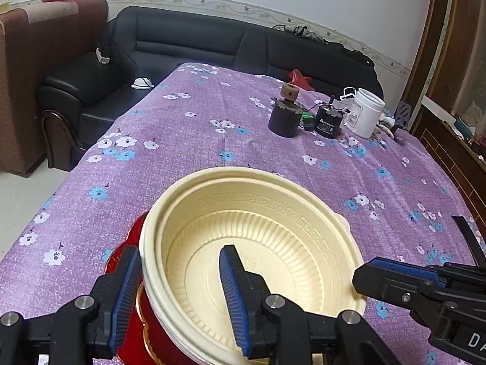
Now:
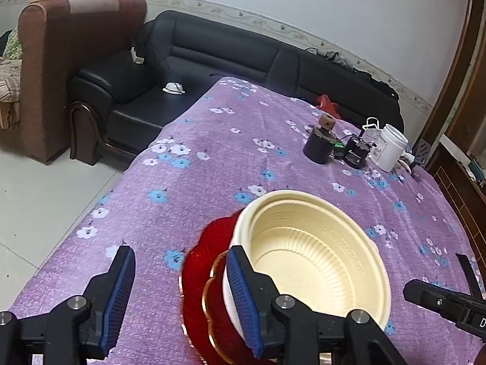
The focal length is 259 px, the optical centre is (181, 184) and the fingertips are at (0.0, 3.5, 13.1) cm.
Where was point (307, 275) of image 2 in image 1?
[264, 263]
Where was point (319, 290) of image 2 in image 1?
[280, 278]
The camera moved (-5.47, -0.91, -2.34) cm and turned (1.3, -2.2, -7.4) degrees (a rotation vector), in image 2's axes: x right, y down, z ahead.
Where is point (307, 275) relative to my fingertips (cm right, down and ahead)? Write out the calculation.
Same point in image 1: (264, 263)
Lens distortion: too large to triangulate
Depth by eye ≈ 20.8 cm
Right of the camera ≈ 11.6 cm
Down from the camera ≈ 8.4 cm
From the fingertips = (right, down, depth) − fingertips = (11.6, 8.4, 20.8) − (0.0, 3.5, 13.1) = (11.6, 4.9, 7.7) cm
Would the fingertips close on that exact spot? no
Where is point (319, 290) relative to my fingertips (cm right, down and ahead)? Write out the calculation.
Same point in image 1: (280, 278)
Lens distortion: too large to triangulate
Depth by eye ≈ 19.8 cm
Right of the camera ≈ 12.7 cm
Down from the camera ≈ 9.7 cm
From the fingertips = (right, down, depth) − fingertips = (12.7, 9.7, 19.8) − (0.0, 3.5, 13.1) = (12.7, 6.2, 6.7) cm
Would the fingertips close on that exact spot? no
